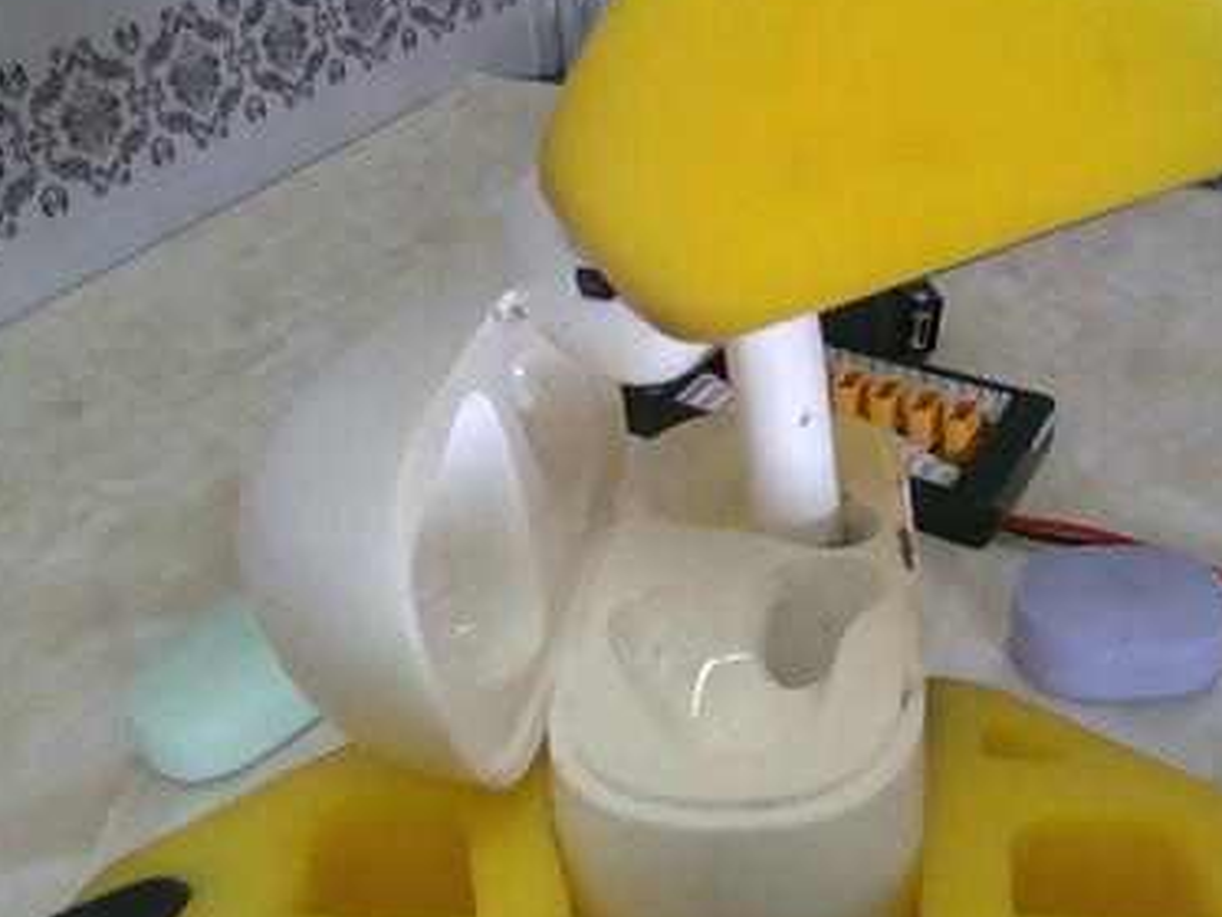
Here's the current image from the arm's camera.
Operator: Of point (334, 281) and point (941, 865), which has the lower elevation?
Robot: point (334, 281)
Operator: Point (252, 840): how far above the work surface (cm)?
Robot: 21.8
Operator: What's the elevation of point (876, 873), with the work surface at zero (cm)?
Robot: 21.6
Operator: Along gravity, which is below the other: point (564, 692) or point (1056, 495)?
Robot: point (1056, 495)
